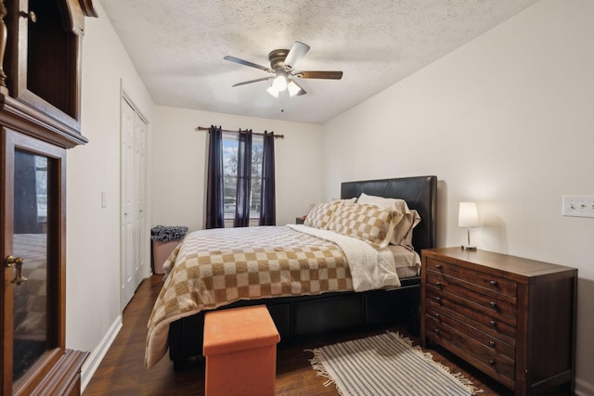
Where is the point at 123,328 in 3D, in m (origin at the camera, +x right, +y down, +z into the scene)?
(-1.50, 1.13, 2.29)

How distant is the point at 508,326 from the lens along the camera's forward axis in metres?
1.51

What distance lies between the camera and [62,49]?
826 mm

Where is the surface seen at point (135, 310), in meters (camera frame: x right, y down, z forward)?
(-1.61, 1.12, 2.65)

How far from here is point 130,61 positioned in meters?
2.65

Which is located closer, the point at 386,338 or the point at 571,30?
the point at 571,30

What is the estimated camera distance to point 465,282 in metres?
1.76

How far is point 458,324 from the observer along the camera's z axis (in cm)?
181

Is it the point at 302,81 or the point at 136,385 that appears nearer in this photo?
the point at 136,385

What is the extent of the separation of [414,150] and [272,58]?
1732 millimetres

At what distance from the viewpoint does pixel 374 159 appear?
349 centimetres

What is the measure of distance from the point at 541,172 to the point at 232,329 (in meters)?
2.22

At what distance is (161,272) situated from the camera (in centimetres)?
381

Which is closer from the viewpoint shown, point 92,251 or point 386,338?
point 92,251

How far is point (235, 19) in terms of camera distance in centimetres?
202

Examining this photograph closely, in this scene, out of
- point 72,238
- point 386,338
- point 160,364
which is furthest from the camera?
point 386,338

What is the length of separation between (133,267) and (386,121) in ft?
11.4

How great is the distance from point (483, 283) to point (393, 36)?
6.56 ft

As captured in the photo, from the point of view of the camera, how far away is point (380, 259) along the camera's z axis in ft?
7.07

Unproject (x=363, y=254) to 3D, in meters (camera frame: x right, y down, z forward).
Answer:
(0.53, 0.45, 2.11)

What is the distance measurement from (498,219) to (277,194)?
10.9 ft

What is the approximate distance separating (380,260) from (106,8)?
2.81 meters

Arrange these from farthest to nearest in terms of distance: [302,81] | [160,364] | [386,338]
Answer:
[302,81], [386,338], [160,364]
